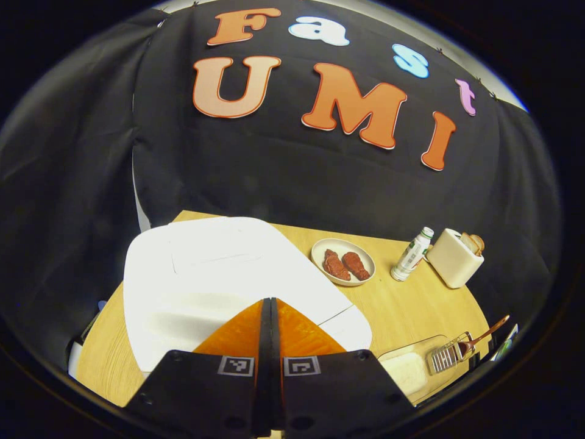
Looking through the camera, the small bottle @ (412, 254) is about 41.8 cm away.
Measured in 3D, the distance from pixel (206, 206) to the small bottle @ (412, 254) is 73.3 cm.
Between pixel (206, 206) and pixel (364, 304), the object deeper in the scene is pixel (206, 206).
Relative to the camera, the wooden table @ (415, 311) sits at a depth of 36.1 cm.
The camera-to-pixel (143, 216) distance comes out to 76.3 cm.
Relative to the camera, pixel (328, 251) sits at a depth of 50.3 cm.
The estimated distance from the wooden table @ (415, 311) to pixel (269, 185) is 62.8 cm.
